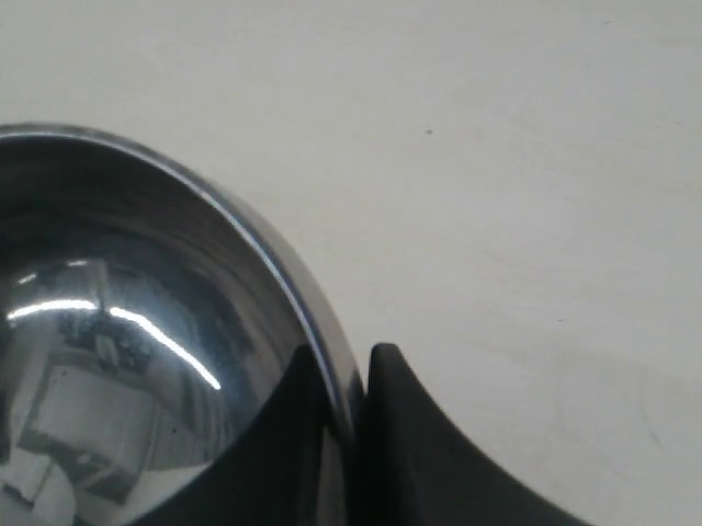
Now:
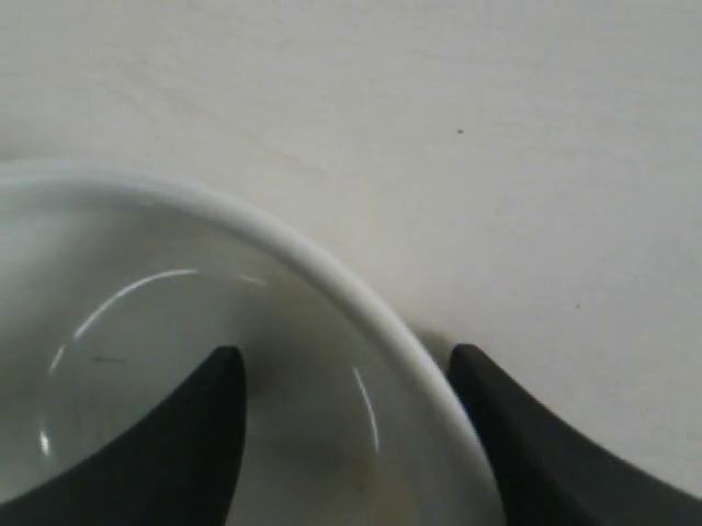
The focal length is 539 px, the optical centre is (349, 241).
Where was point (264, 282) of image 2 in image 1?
out of view
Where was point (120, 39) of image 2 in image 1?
[533, 444]
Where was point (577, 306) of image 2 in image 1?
out of view
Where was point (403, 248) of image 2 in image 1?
out of view
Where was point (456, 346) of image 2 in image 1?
on the gripper
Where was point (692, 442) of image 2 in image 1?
out of view
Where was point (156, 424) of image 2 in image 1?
on the gripper
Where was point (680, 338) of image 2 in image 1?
out of view
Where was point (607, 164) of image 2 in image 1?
out of view
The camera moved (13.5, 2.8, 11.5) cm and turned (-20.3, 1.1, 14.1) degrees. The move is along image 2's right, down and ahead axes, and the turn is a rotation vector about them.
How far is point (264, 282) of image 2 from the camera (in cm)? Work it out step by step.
Match in image 1: out of view, so can't triangulate
Depth: about 12.4 cm
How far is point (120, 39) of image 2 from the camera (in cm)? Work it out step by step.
Match in image 1: (533, 444)
Lens distortion: small
Corrected for the turn = (533, 444) rotated by (20.3, -1.1, -14.1) degrees = (531, 200)
Shift in x = 531 - 120 = 411 px
Pixels from centre = 531 - 349 = 182 px
Depth = (focal length * move right - pixels from centre * move ahead) / shift = (539 * 13.5 - 182 * 11.5) / 411 = (7276.5 - 2093) / 411 = 5183.5 / 411 = 12.6 cm
